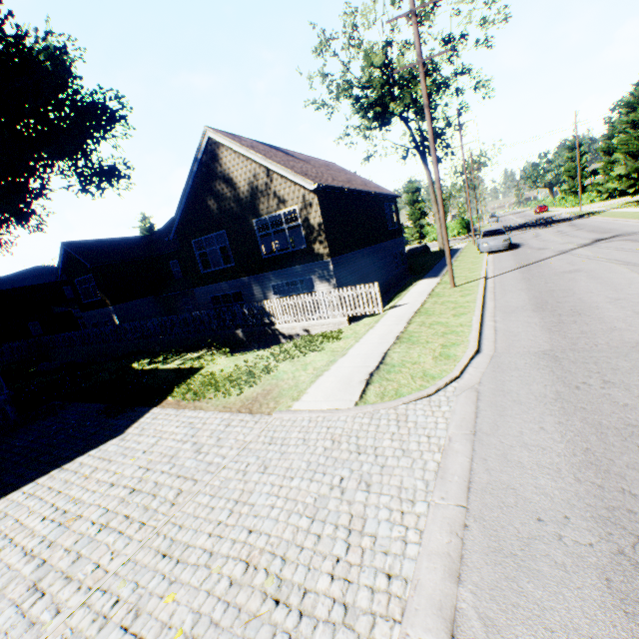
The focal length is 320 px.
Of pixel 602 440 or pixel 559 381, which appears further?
pixel 559 381

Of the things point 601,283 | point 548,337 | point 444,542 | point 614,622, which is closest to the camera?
point 614,622

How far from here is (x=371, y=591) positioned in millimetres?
2832

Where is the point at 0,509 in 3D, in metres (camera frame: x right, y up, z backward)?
(-5.51, -3.29, -5.52)

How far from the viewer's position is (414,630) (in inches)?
98.0

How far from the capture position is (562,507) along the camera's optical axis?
3.18 m

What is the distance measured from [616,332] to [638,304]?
6.97 feet

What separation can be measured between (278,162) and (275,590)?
16.4m

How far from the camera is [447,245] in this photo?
44.9ft

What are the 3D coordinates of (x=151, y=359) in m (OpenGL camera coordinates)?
(-7.64, -1.84, -14.50)

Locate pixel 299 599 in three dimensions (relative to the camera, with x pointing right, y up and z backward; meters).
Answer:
(-0.18, -2.53, -2.89)

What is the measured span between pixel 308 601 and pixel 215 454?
10.8 feet

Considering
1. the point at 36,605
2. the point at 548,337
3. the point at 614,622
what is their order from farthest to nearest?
the point at 548,337 > the point at 36,605 > the point at 614,622

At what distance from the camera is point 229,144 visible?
632 inches

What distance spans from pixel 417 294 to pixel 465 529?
12.2 metres

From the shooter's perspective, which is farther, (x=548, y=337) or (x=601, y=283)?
(x=601, y=283)

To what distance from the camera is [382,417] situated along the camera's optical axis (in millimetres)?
5445

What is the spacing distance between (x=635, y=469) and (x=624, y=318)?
5.43 meters

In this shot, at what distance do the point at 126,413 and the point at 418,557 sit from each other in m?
8.32

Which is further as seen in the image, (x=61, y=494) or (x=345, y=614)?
(x=61, y=494)

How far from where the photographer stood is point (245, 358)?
36.9ft

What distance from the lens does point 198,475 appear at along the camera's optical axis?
5.16m

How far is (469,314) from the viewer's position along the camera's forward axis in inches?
387
